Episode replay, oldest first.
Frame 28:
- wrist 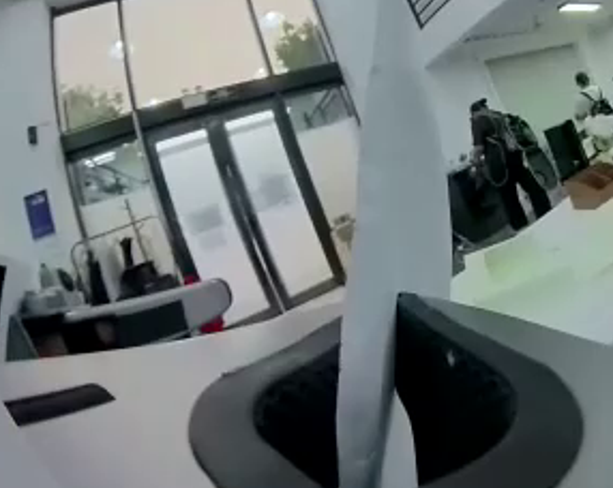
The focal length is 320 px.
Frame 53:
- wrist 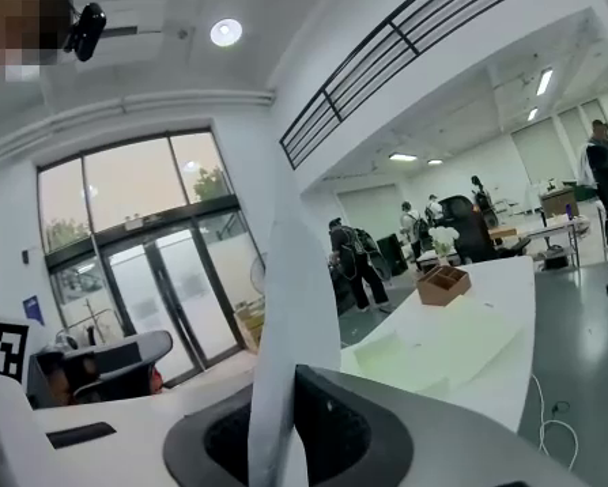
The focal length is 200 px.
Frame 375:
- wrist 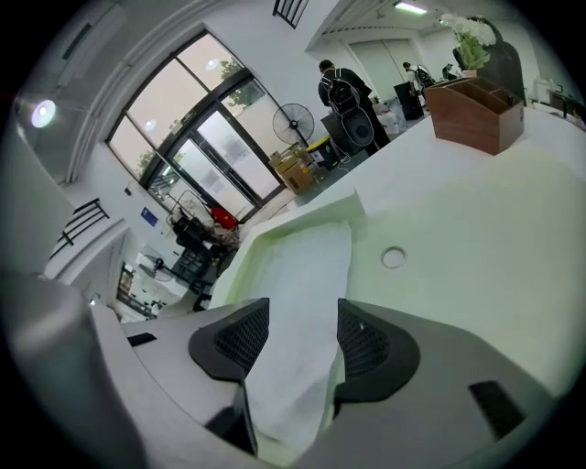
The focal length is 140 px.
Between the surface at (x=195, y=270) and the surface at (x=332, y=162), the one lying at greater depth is the surface at (x=195, y=270).
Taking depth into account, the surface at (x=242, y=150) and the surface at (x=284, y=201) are 1.49 meters apart.
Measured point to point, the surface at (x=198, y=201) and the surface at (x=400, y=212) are 3.41 meters apart.
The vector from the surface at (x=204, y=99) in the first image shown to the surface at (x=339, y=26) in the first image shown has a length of 2.02 meters.
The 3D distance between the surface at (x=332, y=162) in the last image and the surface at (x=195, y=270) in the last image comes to 3.93 meters.
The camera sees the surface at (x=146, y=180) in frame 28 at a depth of 3.62 meters.
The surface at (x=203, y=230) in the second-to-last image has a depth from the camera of 3.44 meters.
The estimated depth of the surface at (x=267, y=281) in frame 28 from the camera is 3.94 meters.
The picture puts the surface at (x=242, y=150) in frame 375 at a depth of 2.60 meters.
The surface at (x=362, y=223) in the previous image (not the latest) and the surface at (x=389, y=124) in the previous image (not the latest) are 2.96 meters apart.
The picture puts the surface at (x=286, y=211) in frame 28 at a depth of 3.93 meters.
